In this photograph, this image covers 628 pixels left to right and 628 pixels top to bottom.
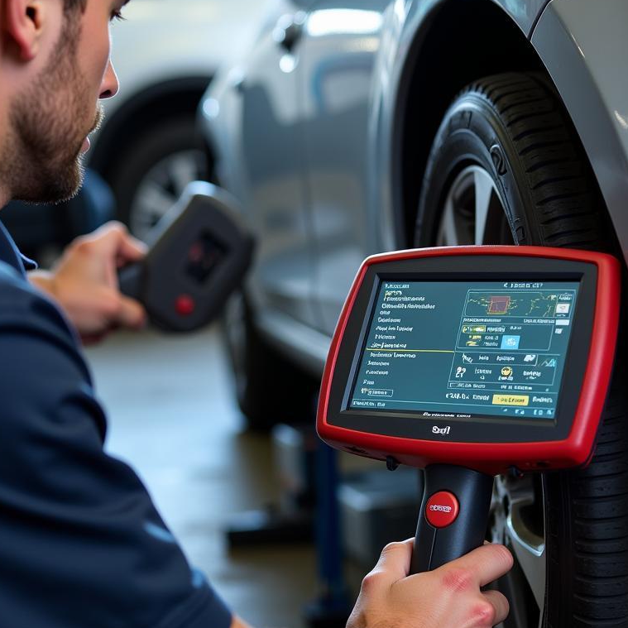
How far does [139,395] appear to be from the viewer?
4.57 m

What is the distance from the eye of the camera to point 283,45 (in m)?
2.37

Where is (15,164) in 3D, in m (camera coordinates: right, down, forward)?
(-0.24, -0.12, 1.00)

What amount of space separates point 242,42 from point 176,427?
2.05 meters

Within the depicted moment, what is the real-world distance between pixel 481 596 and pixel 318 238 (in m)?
1.23

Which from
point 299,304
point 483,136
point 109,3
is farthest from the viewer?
point 299,304

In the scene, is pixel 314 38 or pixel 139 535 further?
pixel 314 38

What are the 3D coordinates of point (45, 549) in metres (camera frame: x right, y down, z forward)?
(-0.17, 0.15, 0.77)

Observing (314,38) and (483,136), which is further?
(314,38)

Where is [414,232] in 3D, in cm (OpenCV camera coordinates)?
(13, -11, 166)

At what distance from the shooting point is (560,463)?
3.35 ft

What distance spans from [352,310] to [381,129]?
509 mm

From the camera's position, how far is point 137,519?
811 millimetres

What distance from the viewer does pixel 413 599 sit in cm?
105

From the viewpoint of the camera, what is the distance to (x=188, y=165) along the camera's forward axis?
18.3 ft

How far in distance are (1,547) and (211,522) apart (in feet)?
7.61

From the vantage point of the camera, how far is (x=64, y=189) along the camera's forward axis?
109 cm

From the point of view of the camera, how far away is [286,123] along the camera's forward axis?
2.35m

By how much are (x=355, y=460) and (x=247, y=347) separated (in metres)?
0.44

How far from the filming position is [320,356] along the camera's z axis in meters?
2.28

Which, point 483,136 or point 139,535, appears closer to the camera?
point 139,535

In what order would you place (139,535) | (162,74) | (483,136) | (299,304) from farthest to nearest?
(162,74)
(299,304)
(483,136)
(139,535)

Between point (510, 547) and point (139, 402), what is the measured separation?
3151mm
